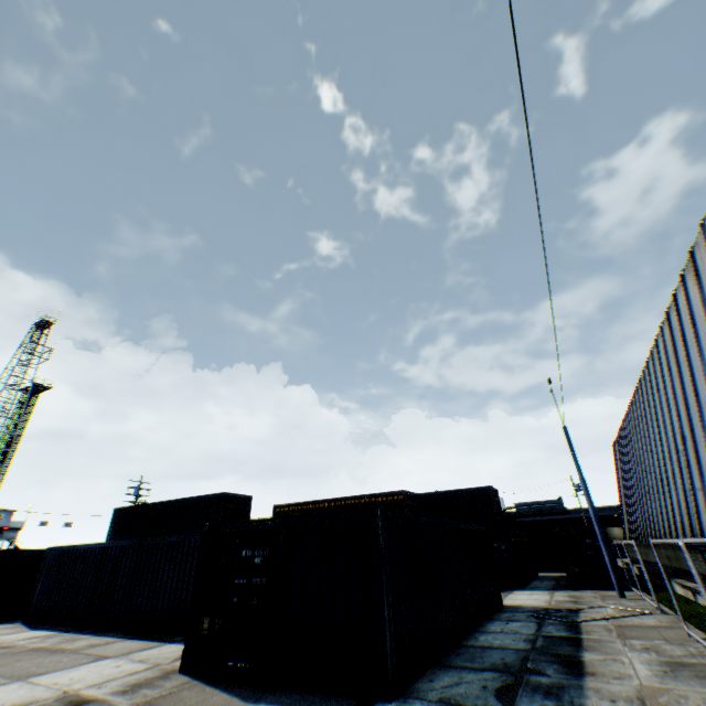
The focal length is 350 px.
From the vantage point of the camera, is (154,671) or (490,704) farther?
(154,671)

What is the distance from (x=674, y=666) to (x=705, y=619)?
680 centimetres

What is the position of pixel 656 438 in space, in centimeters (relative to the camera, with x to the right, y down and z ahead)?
(1698, 478, 1972)

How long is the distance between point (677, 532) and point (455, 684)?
17.5 metres

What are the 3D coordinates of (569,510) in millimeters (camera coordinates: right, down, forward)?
(35654, 25856, 58062)

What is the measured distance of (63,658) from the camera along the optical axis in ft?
31.2

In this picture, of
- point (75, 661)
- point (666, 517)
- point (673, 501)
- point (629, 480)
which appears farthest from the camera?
point (629, 480)

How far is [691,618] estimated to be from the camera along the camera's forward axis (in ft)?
37.2

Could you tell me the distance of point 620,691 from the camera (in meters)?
5.93

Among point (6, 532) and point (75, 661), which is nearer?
point (75, 661)

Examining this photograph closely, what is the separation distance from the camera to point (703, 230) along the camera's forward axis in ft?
38.4

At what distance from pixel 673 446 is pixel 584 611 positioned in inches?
353

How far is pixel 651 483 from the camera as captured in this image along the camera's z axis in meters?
21.6

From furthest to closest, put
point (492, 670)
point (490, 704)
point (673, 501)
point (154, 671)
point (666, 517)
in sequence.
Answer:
point (666, 517), point (673, 501), point (154, 671), point (492, 670), point (490, 704)

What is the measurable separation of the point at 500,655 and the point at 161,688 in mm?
7241

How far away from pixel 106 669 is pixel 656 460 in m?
25.6

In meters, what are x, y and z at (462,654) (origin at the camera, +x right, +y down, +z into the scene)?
(2.58, 7.10, 8.30)

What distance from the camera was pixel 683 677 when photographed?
20.9 feet

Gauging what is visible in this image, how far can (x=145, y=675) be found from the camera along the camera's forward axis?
7.77 m

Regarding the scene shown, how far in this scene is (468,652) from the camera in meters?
8.46

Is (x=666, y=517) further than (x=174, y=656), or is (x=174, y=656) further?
(x=666, y=517)

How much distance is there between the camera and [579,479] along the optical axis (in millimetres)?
18000

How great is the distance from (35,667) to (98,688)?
11.0 feet
